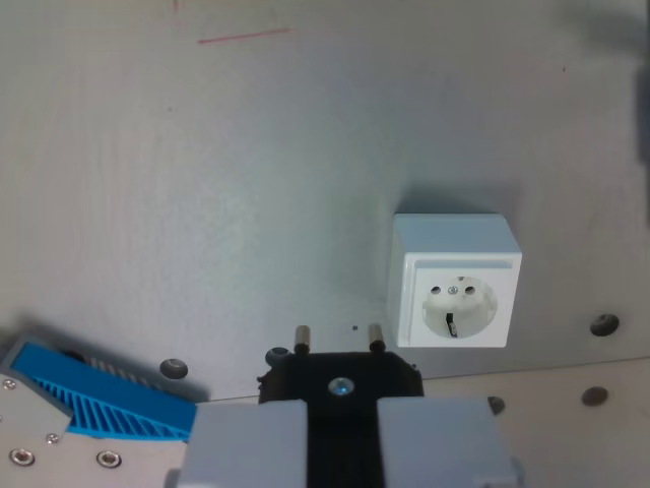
Compared with the spot at pixel x=79, y=208, is the spot at pixel x=25, y=456 closer to the camera?
1: No
2: Yes
1: No
What's the camera depth reading for the spot at pixel x=583, y=449?
1: 0.67 meters
2: 0.45 meters
3: 0.97 meters
2: 0.45 meters
Report the depth value at the spot at pixel x=490, y=251.
1: 1.58 meters
2: 0.32 meters
3: 0.93 meters
4: 0.54 meters
2: 0.32 meters
distance from camera to the spot at pixel x=548, y=359?
1: 1.07 meters
2: 0.66 meters
3: 0.41 meters
3: 0.41 meters
What's the spatial distance between the spot at pixel x=25, y=456 and the spot at pixel x=583, y=449?
1: 0.86 meters
2: 0.40 meters
3: 3.92 meters
4: 1.84 meters
2: 0.40 meters
